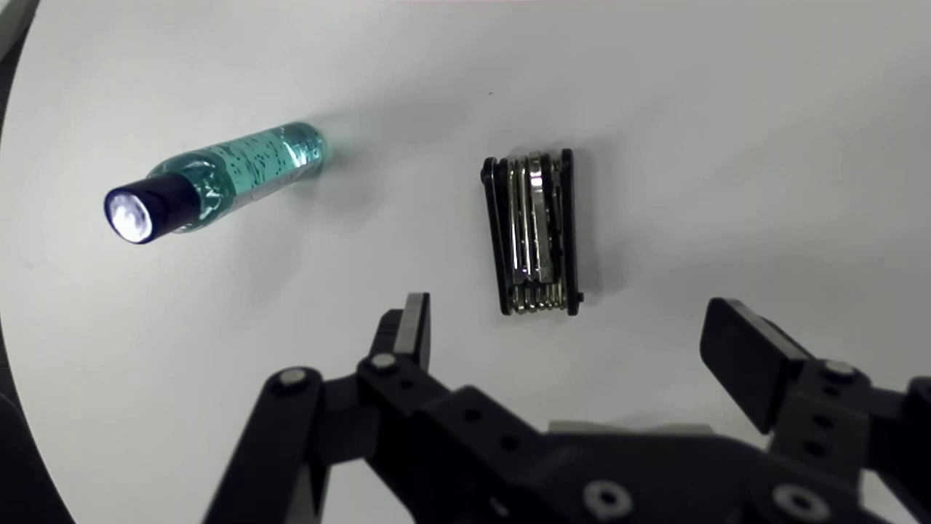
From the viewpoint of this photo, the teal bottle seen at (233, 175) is 22.2 centimetres away.
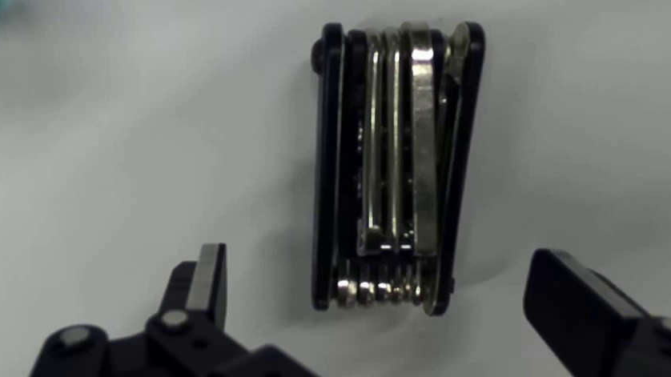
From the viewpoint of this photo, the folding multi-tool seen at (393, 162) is 15.1 centimetres away.
